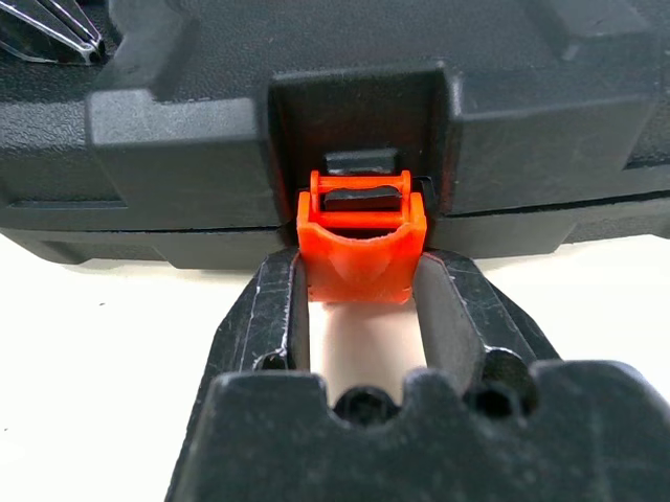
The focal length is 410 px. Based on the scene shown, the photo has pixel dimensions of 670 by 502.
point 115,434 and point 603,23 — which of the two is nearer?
point 603,23

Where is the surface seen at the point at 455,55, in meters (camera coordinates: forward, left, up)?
(0.080, -0.024, 0.037)

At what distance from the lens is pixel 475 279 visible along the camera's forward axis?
0.261ft

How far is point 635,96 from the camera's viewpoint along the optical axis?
7.3 cm

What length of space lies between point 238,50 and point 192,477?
0.263 feet

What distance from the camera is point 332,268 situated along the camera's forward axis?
101 millimetres

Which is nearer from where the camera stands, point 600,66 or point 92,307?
point 600,66

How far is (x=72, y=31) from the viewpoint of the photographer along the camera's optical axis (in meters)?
0.091

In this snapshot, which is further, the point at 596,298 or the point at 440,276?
the point at 596,298

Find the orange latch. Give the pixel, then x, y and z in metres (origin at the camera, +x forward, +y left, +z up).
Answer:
(362,246), at (0.091, -0.007, 0.001)

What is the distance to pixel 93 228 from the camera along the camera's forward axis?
105 mm

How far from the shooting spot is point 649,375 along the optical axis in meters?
0.109

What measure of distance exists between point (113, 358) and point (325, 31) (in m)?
0.099

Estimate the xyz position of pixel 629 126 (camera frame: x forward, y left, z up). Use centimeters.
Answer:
(7.7, -5.6, 2.3)

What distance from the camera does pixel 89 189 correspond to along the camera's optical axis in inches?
3.71

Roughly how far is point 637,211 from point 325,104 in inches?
3.27

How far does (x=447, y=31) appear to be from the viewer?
0.085 metres

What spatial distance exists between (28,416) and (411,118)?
12.0 centimetres
